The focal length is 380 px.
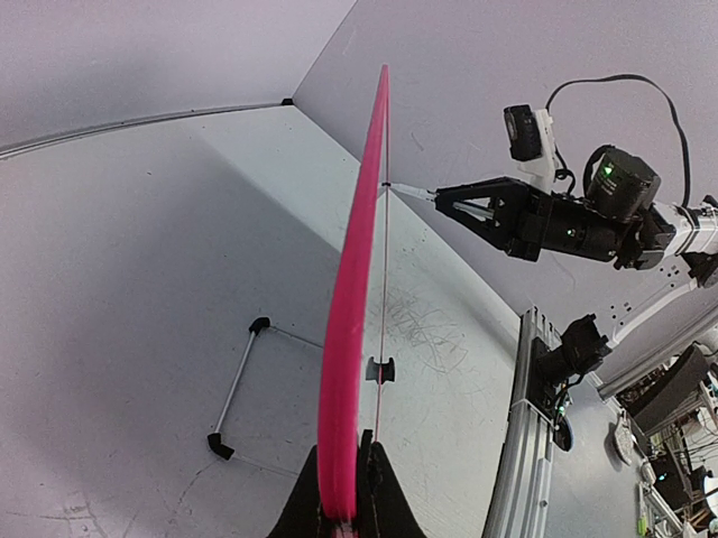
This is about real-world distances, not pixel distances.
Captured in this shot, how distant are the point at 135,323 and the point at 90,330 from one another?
0.04m

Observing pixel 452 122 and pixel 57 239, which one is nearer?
pixel 57 239

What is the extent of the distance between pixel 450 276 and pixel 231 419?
20.20 inches

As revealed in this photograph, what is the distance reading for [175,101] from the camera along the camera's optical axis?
0.56 metres

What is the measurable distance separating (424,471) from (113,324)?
357 millimetres

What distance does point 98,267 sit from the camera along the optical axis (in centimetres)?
31.9

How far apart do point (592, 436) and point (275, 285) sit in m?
0.71

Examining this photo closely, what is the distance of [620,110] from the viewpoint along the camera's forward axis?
1.854ft

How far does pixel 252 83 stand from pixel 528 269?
0.70 metres

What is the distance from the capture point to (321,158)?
72.7 centimetres

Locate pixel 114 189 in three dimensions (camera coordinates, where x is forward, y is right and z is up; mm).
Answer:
(389, -278, 86)

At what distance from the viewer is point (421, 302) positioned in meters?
0.60

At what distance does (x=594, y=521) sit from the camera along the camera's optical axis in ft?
1.51

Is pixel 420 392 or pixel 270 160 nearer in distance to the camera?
pixel 420 392

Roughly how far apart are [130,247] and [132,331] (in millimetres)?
101

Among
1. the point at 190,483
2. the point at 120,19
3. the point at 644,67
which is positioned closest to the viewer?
the point at 190,483

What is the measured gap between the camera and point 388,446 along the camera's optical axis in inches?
14.96

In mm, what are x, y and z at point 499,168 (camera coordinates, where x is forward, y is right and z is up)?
(723, 306, 191)

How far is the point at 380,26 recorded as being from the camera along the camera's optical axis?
70.5 centimetres

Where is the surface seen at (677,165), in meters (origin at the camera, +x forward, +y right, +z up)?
(0.545, 0.648, 0.192)

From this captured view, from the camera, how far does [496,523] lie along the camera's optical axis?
0.37 metres

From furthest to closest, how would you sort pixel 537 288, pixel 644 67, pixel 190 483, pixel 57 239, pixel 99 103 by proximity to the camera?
pixel 537 288 > pixel 644 67 > pixel 99 103 > pixel 57 239 > pixel 190 483

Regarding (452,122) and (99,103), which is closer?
(99,103)
